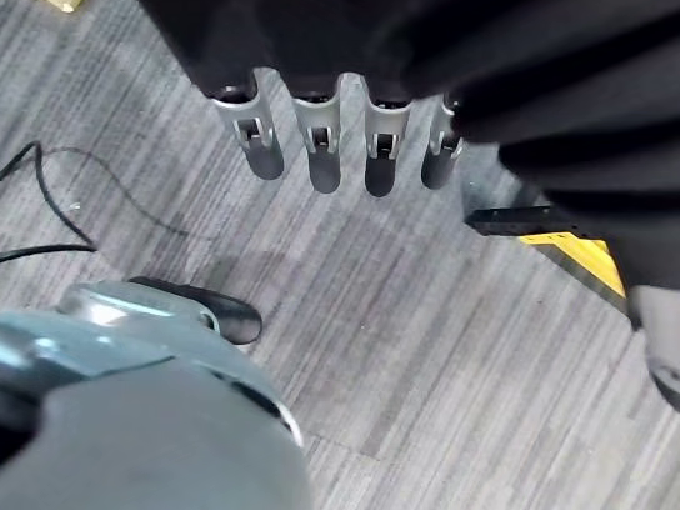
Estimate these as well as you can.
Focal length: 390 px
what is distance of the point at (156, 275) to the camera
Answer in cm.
Roughly 59.2 cm.
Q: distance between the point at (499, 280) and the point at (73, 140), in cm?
Roughly 68.3 cm in a straight line.
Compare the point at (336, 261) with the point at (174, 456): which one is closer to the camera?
It looks like the point at (174, 456) is nearer.
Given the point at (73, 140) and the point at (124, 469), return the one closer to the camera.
I'd say the point at (124, 469).
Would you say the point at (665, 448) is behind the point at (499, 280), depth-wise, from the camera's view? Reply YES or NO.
YES
